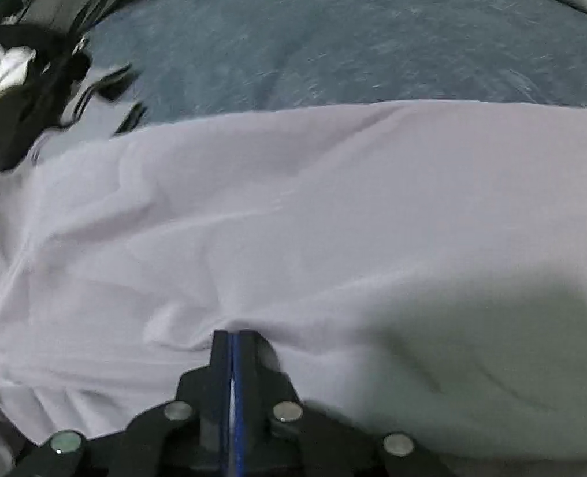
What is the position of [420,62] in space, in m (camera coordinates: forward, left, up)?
(0.187, -0.080, 0.105)

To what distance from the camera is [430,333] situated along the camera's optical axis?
3.96 inches

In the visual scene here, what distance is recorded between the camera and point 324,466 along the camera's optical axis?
0.06m

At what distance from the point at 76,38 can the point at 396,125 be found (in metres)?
0.61

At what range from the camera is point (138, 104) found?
233mm

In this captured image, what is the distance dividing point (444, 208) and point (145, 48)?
0.36m

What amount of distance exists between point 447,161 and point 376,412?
0.09 meters

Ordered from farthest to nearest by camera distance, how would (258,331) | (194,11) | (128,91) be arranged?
(194,11), (128,91), (258,331)

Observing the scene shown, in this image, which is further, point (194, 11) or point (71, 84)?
point (194, 11)

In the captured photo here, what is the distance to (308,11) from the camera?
270 mm

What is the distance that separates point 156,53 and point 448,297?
347 millimetres

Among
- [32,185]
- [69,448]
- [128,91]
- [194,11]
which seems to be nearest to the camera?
[69,448]

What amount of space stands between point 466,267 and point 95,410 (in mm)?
143

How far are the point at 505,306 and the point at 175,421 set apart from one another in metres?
0.10

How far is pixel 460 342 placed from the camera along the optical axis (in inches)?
3.83

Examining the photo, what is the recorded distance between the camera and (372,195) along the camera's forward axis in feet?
0.43

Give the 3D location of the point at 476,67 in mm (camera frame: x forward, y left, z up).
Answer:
(170, -110, 98)

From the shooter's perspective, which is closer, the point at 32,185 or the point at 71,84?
the point at 32,185

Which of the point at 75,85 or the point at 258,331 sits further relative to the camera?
the point at 75,85

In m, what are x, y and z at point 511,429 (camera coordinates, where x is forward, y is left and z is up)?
(0.082, -0.070, -0.056)

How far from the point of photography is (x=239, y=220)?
0.466ft

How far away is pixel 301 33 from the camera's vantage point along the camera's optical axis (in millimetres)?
247

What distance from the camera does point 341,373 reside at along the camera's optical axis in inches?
4.11
